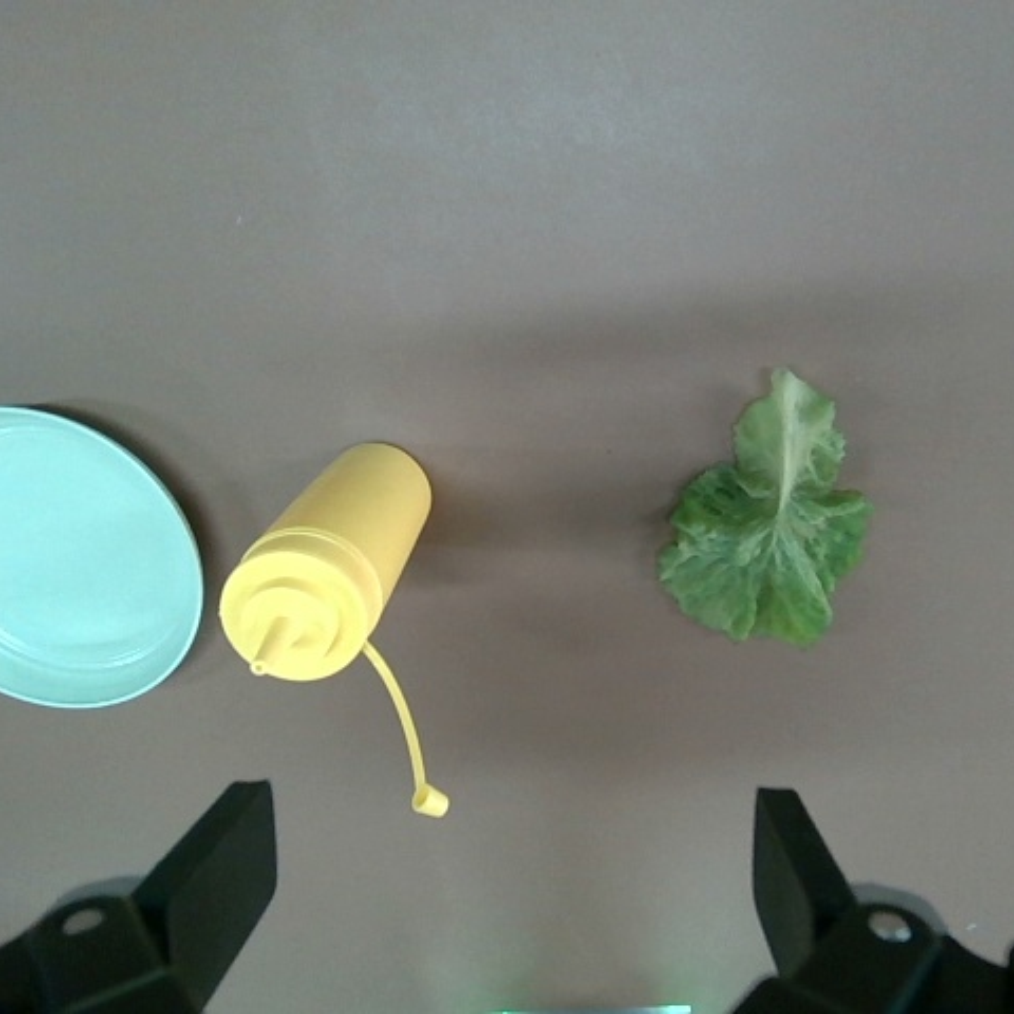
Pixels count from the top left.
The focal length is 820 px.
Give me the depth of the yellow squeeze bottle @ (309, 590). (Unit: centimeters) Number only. 33.2
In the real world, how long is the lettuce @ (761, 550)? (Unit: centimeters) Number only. 15.5
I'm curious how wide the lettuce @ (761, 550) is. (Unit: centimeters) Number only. 10.9
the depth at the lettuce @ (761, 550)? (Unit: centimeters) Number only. 48.3
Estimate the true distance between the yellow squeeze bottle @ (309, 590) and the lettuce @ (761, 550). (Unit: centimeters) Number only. 26.5
